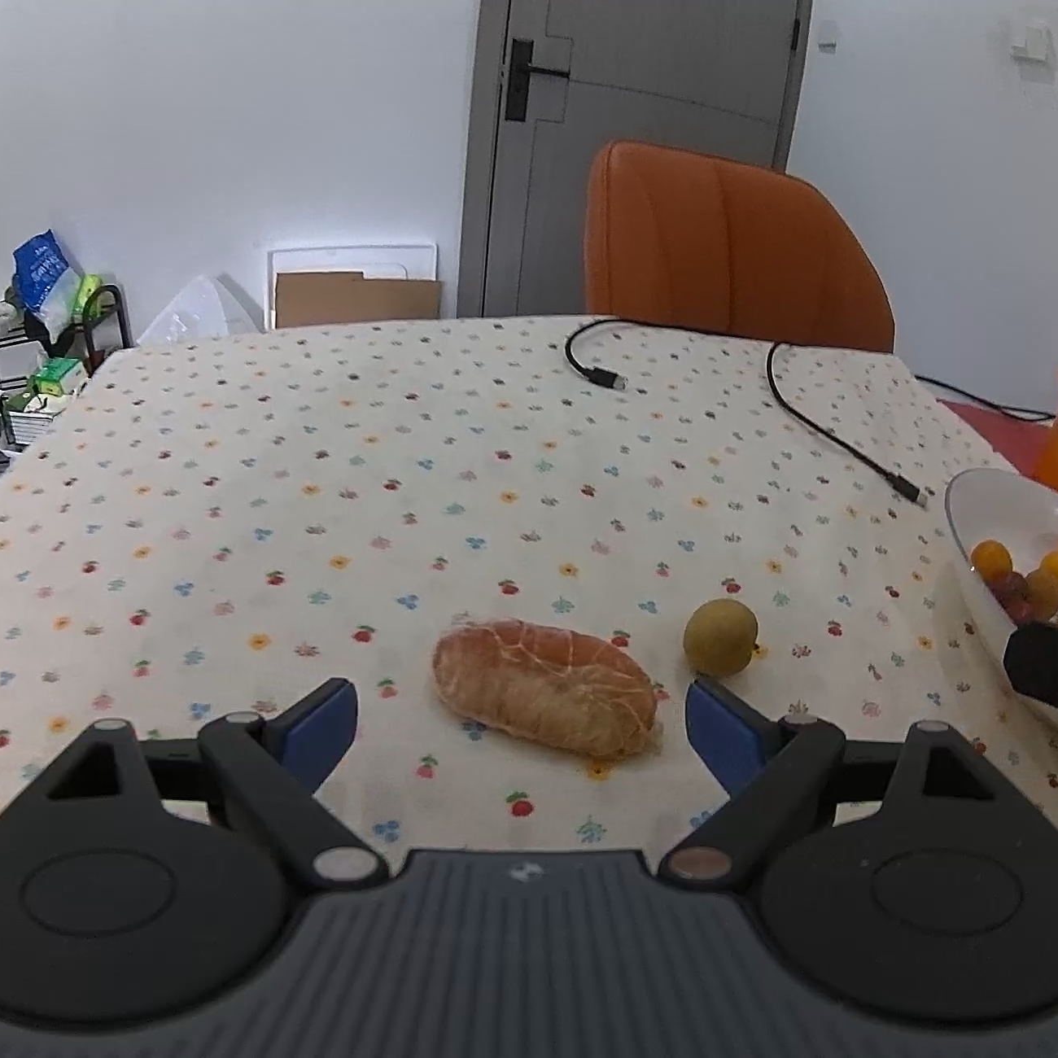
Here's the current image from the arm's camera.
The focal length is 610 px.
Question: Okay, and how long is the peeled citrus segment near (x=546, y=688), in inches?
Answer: ~2.8 inches

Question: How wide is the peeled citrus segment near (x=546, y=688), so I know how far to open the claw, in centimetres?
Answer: ~3.6 centimetres

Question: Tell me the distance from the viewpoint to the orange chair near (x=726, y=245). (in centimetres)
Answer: ~59.9 centimetres

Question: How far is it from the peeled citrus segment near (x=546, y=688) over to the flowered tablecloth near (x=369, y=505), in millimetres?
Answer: ~125 millimetres

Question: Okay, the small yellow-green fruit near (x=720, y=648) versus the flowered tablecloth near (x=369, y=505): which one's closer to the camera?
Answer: the small yellow-green fruit

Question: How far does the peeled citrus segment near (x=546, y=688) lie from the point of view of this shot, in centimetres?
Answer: ~17.5 centimetres

